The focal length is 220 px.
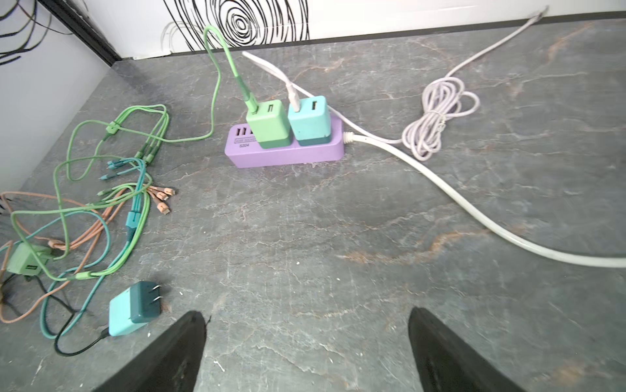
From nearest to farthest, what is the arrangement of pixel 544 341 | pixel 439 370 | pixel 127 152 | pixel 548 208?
pixel 439 370, pixel 544 341, pixel 548 208, pixel 127 152

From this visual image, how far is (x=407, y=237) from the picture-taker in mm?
224

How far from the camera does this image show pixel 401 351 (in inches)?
7.47

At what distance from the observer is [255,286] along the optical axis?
24.6 cm

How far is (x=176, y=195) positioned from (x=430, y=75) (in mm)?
398

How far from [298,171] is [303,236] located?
8.3cm

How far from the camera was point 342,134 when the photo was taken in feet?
0.850

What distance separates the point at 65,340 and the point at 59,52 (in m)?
0.621

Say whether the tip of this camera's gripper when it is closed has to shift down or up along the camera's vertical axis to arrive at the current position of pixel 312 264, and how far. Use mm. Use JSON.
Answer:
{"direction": "down", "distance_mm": 21}

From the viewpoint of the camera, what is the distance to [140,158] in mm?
386

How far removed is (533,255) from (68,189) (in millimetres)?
685

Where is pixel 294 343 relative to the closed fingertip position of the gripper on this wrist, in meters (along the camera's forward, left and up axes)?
(0.119, 0.010, -0.086)

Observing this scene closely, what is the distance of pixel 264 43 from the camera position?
0.456 metres

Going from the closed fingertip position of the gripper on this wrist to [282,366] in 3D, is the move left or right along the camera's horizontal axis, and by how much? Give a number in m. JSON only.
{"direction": "left", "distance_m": 0.022}

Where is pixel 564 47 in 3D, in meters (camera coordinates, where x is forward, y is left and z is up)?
(0.261, -0.308, 0.163)

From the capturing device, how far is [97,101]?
20.30 inches

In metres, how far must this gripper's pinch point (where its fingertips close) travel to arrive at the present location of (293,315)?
0.145

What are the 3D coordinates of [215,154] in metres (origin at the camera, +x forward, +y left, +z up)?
(0.345, 0.143, 0.058)

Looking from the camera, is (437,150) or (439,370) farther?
(437,150)

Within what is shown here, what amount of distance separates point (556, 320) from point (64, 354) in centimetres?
51.9

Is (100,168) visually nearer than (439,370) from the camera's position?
No

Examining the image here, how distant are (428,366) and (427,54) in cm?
36.1

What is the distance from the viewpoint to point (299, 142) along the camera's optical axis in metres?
0.261

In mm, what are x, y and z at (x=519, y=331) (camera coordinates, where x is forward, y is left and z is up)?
(175, -172, -103)

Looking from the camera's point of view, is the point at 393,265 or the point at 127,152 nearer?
the point at 393,265

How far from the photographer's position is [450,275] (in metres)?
0.202

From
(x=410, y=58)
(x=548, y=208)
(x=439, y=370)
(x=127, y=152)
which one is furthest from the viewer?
(x=127, y=152)
